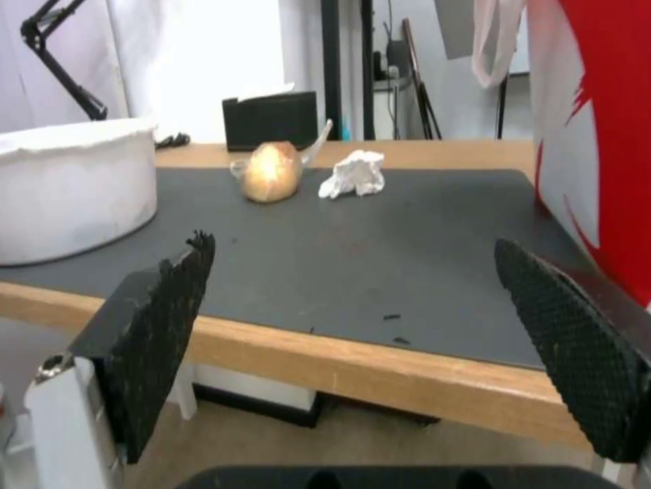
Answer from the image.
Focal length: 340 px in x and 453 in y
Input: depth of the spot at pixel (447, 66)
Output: I'd estimate 108.5 inches.
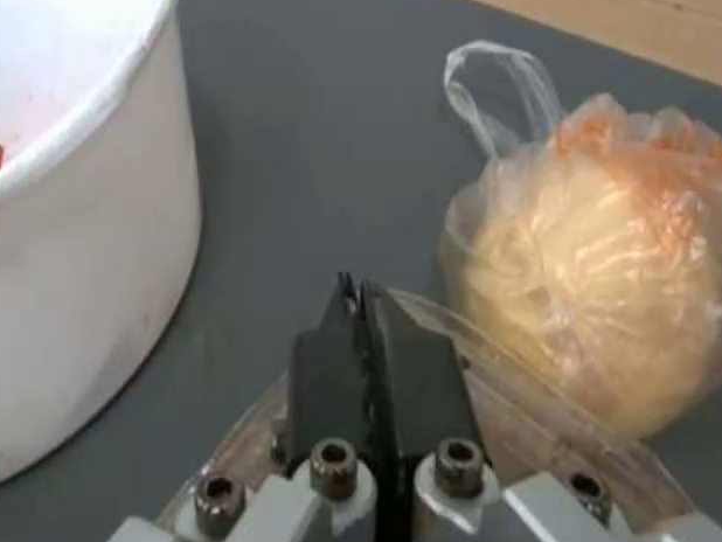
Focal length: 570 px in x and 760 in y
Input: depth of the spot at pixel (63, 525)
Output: I'd estimate 7.3 inches.
